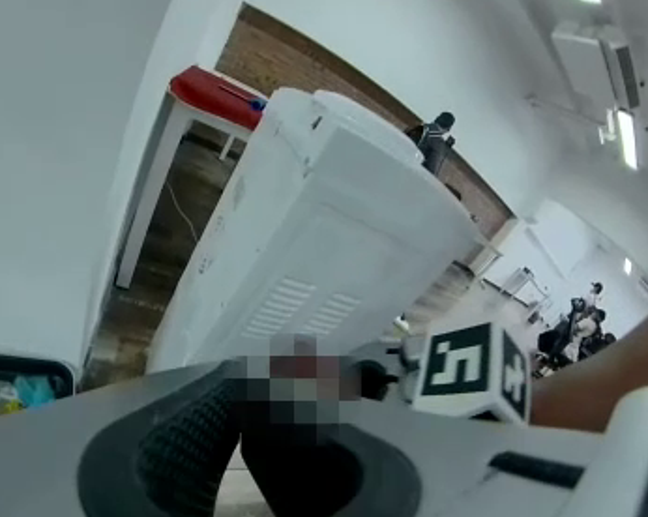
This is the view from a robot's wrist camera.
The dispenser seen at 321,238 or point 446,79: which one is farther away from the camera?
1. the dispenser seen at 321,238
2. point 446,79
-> 2
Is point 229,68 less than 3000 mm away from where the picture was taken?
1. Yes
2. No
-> 1
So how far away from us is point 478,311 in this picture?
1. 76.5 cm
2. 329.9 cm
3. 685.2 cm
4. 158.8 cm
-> 2
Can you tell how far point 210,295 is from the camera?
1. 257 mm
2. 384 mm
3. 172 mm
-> 2
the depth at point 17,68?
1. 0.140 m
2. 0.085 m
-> 1
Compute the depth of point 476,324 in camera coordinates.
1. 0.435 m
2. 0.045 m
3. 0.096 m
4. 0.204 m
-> 4
